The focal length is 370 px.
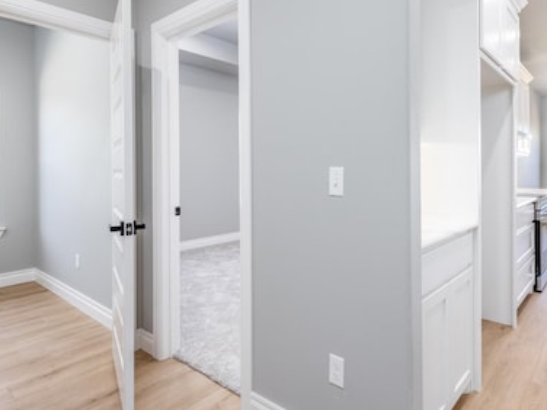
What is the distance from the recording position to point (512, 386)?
2073 millimetres

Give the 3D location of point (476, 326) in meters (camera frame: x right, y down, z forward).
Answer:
(1.17, 0.69, 2.03)

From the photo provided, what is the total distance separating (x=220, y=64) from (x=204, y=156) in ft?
4.60

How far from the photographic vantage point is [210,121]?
234 inches

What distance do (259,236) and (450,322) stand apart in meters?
1.02

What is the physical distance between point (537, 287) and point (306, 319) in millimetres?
3048

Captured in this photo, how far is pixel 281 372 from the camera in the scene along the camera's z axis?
1.86 m

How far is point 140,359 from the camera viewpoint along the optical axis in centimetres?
275

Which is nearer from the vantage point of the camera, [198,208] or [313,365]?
[313,365]

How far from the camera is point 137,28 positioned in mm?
2746

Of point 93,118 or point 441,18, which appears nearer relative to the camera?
point 441,18

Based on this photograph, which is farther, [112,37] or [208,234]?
[208,234]

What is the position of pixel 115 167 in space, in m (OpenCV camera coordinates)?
(-0.91, -0.24, 2.40)

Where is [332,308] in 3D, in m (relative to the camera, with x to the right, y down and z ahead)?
(0.26, 0.43, 1.60)

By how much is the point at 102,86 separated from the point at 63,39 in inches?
40.4

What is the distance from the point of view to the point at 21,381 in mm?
2596

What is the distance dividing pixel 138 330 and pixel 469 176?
97.6 inches

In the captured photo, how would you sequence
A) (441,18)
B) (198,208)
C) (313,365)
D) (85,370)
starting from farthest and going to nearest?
(198,208) → (85,370) → (441,18) → (313,365)

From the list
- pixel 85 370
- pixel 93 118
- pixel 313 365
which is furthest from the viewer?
pixel 93 118

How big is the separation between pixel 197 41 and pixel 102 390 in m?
4.01

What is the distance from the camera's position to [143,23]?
8.84 feet

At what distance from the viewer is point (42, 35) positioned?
4239 mm

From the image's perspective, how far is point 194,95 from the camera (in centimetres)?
570
